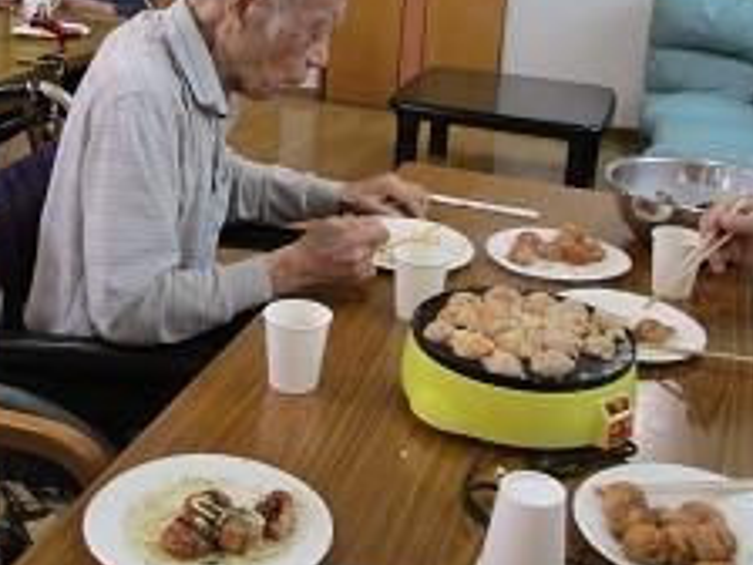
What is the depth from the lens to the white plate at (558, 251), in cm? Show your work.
Edges: (485, 252), (630, 257)
True span across the view ≈ 23.1 cm
Apparent span = √((630 − 485)² + (257 − 252)²) = 145 px
Focal length ≈ 1110 px
Distance from the camera = focal length × true span / apparent span = 1110 × 23.1 / 145 = 176.8 cm
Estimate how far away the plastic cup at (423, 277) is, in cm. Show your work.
Edges: (407, 241), (407, 322)
True span across the view ≈ 11.3 cm
Apparent span = 322 − 241 = 81 px
Distance from the camera = focal length × true span / apparent span = 1110 × 11.3 / 81 = 154.9 cm
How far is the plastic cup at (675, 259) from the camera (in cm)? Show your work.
Edges: (678, 225), (678, 302)
True span across the view ≈ 11.5 cm
Apparent span = 302 − 225 = 77 px
Distance from the camera = focal length × true span / apparent span = 1110 × 11.5 / 77 = 165.8 cm
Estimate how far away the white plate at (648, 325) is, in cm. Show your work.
Edges: (562, 293), (708, 341)
True span across the view ≈ 21.8 cm
Apparent span = √((708 − 562)² + (341 − 293)²) = 154 px
Distance from the camera = focal length × true span / apparent span = 1110 × 21.8 / 154 = 157.1 cm
